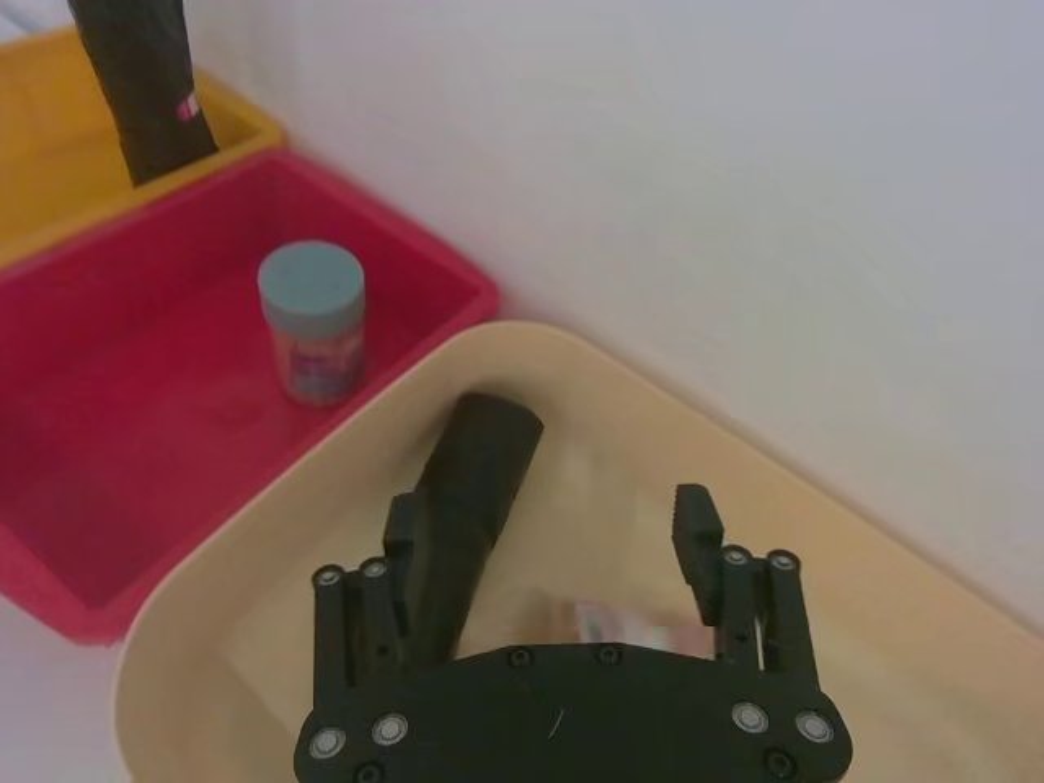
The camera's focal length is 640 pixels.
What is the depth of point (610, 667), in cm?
11.4
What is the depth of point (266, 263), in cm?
30.4
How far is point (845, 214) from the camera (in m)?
0.228
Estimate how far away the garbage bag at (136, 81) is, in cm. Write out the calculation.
Actual size ≈ 4.7 cm
Edge pixels: (103, 93), (192, 62)
Size in the image = √((192 − 103)² + (93 − 62)²) = 94 px
Depth = focal length × actual size / size in the image = 640 × 4.7 / 94 = 32.0 cm
